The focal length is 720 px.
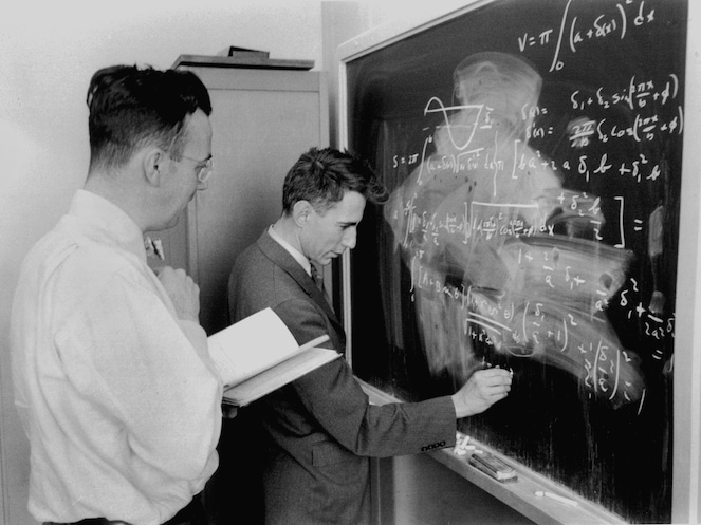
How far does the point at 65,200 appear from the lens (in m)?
2.52

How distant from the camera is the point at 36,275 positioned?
116cm

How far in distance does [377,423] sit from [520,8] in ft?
3.01

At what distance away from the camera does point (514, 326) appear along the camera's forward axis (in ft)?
4.83

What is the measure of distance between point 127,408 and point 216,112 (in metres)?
1.34

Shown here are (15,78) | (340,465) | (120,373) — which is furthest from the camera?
(15,78)

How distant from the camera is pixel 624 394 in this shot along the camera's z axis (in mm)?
1206

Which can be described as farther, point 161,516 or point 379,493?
point 379,493

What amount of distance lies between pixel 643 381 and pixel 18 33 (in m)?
2.25

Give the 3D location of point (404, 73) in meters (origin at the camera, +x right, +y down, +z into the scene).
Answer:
(0.14, -0.49, 1.85)

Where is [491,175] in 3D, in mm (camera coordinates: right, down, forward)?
(298, -184, 1519)

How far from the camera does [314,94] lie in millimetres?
2329

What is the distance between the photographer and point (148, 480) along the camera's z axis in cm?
117

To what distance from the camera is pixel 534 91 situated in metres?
1.38

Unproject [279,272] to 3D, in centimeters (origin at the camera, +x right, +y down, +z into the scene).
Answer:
(-17, 2, 174)

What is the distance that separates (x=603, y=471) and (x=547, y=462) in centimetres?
16

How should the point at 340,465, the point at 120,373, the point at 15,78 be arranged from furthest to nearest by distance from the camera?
1. the point at 15,78
2. the point at 340,465
3. the point at 120,373

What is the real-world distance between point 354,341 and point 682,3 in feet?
4.86

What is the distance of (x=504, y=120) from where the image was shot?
57.8 inches

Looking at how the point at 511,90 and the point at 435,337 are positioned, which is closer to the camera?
the point at 511,90

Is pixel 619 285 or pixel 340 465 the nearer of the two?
pixel 619 285

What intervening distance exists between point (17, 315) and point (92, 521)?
1.21 feet

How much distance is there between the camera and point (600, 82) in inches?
47.9
